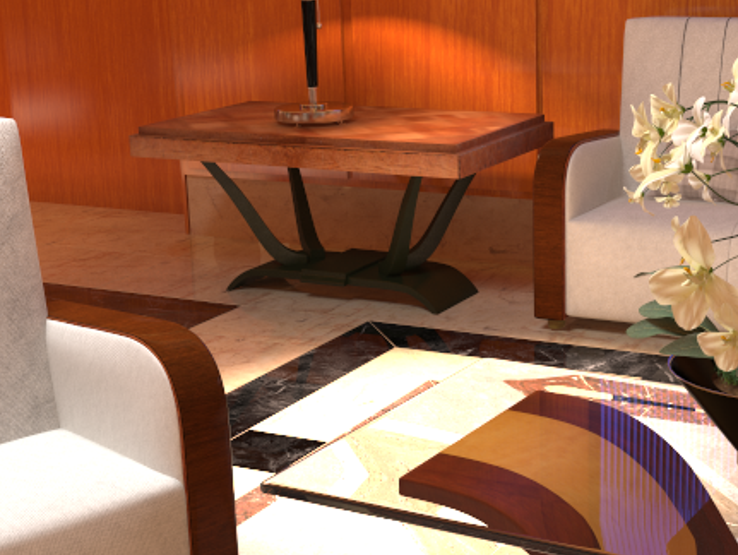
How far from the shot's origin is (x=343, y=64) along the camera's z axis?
5771 mm

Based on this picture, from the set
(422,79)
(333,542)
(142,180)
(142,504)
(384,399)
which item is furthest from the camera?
(142,180)

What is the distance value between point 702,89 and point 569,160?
20.5 inches

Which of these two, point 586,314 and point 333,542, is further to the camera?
point 586,314

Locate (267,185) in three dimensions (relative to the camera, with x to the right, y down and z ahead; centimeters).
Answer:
(-40, -37, 612)

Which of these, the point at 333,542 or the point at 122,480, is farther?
the point at 333,542

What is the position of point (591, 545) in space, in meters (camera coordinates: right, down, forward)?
(0.30, 0.36, 2.04)

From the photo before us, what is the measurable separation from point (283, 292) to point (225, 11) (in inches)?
49.8

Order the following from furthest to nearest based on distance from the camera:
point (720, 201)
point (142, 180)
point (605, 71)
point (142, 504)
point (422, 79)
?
point (142, 180) > point (422, 79) > point (605, 71) > point (720, 201) > point (142, 504)

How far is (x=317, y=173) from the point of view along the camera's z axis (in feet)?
19.5

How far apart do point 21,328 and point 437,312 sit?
2275 millimetres

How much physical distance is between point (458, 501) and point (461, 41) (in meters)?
3.49

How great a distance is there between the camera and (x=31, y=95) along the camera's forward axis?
706 centimetres

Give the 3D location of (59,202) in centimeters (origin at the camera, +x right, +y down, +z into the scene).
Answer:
(-144, -34, 713)

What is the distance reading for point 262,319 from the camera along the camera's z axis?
5048 millimetres

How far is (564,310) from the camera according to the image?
4.71 meters

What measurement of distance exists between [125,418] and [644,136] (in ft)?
3.64

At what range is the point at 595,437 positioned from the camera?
8.02 feet

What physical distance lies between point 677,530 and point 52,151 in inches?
214

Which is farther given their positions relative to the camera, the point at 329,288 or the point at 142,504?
the point at 329,288

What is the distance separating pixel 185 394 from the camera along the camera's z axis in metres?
2.70

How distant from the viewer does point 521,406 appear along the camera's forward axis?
261 centimetres

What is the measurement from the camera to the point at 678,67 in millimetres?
4815
